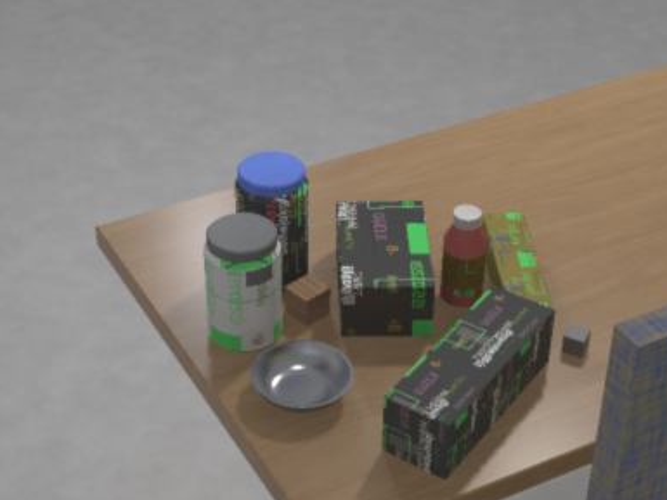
So how far away from us is the bottle at (463, 258) in this picture? -> 1.51 metres
How far back from the lens is the cube at (307, 300)? -> 1.50 metres
Could you check if the box at (466, 381) is closer to the camera than 0.6 metres? Yes or no? -> No
depth of the jar at (278, 203) -> 1.49 metres
In this picture, how far from the camera is pixel (260, 260)? -> 1.42 metres
Tell me which of pixel (323, 391) and pixel (402, 144) sits nearer to the lens. -> Pixel (323, 391)
